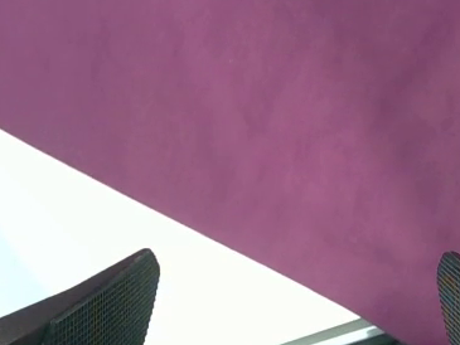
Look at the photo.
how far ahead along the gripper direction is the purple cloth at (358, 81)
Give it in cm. About 17.4 cm
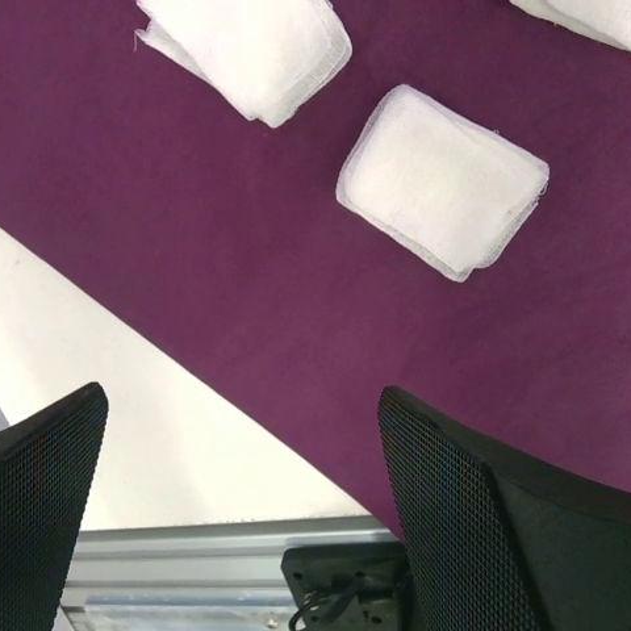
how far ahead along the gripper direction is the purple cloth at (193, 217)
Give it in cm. About 11.6 cm
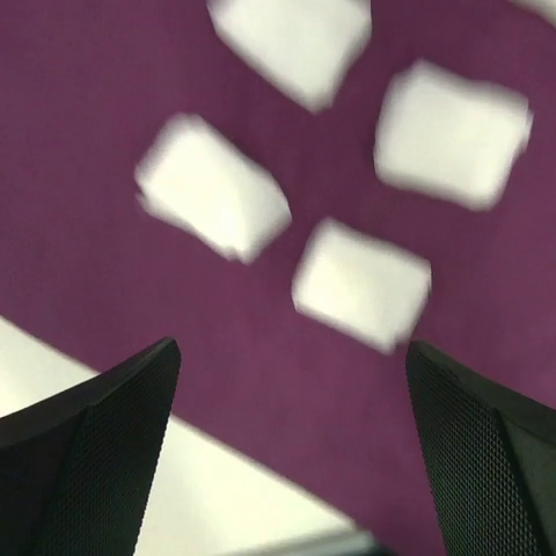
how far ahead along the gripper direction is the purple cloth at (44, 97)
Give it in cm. About 17.1 cm
